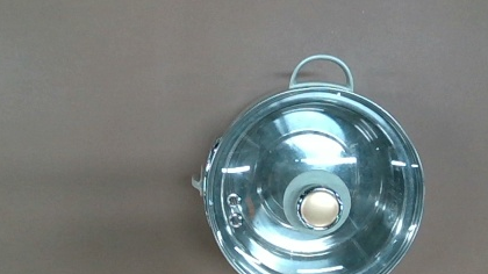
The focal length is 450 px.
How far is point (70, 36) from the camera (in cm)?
59.9
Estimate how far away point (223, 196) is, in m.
0.52
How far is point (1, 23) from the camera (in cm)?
59.5
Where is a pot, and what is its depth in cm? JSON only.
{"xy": [314, 207], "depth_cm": 44.7}
